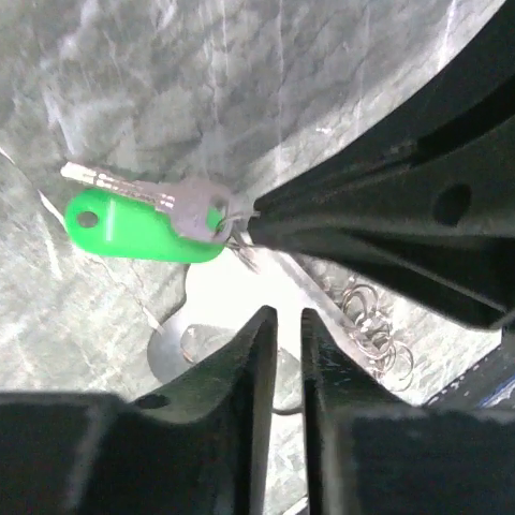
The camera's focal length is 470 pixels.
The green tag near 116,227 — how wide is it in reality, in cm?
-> 1.6 centimeters
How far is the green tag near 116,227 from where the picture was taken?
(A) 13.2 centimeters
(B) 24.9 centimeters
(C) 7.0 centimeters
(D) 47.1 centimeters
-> (A) 13.2 centimeters
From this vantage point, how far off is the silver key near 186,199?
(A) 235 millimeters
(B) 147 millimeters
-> (B) 147 millimeters
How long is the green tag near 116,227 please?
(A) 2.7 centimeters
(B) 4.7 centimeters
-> (B) 4.7 centimeters
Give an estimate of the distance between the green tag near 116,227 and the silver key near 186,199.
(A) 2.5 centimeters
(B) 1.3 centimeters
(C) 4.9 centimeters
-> (A) 2.5 centimeters
